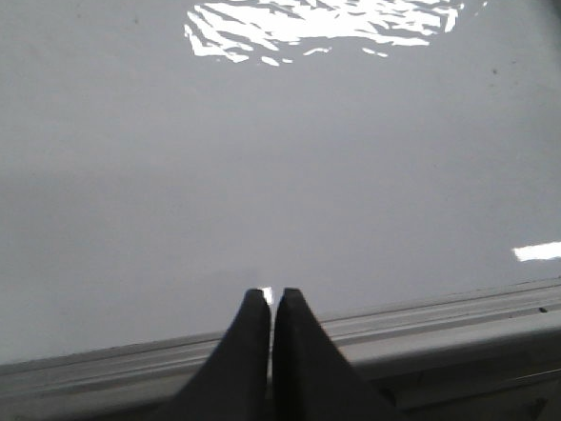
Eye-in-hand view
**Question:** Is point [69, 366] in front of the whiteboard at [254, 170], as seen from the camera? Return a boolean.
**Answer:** True

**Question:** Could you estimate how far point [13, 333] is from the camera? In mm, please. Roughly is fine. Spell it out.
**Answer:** One hundred forty-seven millimetres

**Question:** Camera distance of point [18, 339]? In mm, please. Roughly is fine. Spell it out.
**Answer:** One hundred forty-seven millimetres

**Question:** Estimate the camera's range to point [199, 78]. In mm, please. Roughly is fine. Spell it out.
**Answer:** One hundred seventy millimetres

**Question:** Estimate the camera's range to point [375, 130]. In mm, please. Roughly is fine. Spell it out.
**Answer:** One hundred seventy-nine millimetres

